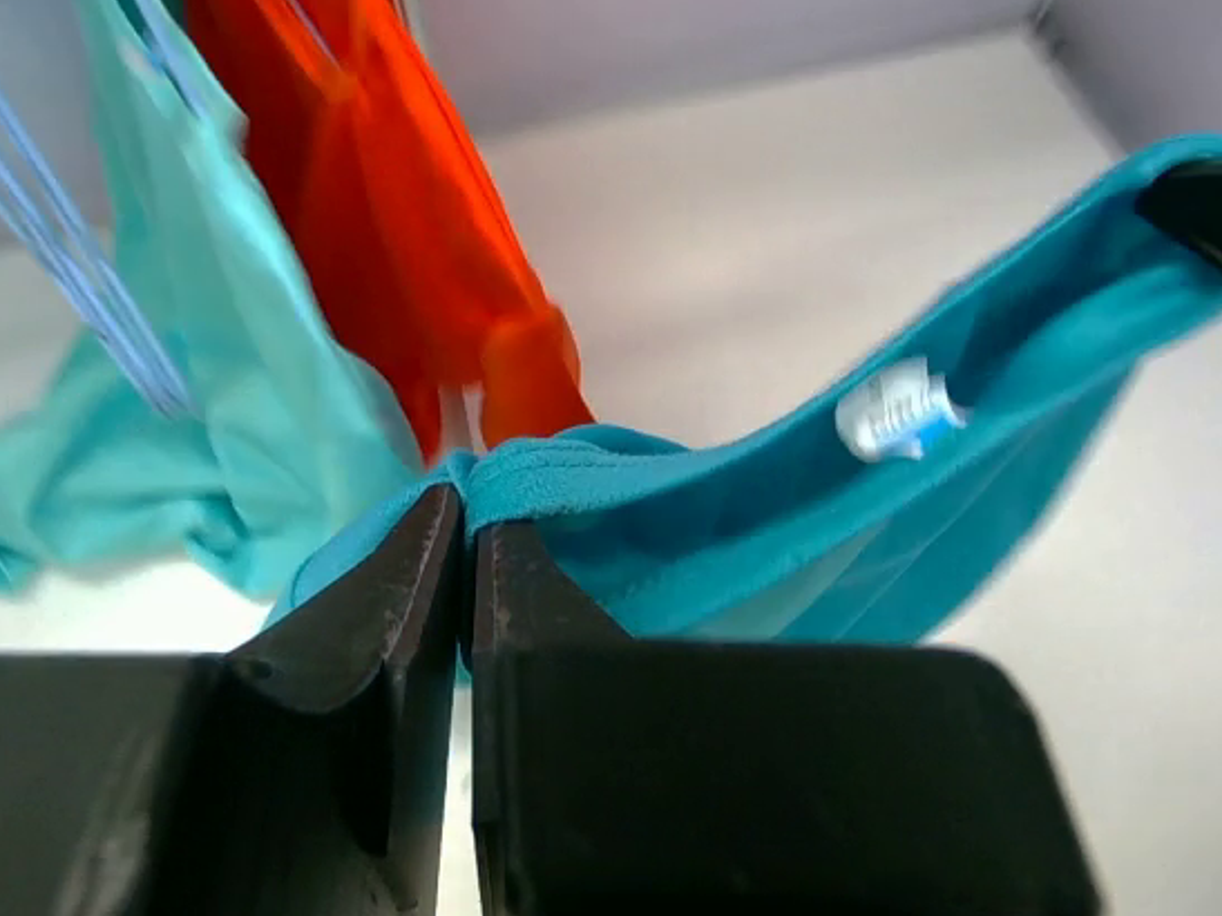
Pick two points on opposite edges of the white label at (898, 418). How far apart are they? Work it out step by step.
Real span ≈ 2.1 cm
Edge pixels: (873, 379), (922, 456)
Apparent span = √((922 − 873)² + (456 − 379)²) = 91 px
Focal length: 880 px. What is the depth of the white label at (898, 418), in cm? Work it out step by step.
Distance from the camera = focal length × real span / apparent span = 880 × 2.1 / 91 = 20.3 cm
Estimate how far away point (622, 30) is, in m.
0.725
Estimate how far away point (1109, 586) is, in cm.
57.2
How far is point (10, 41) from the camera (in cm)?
58.7
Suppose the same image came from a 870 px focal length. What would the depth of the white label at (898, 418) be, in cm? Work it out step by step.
Distance from the camera = focal length × real span / apparent span = 870 × 2.1 / 91 = 20.1 cm
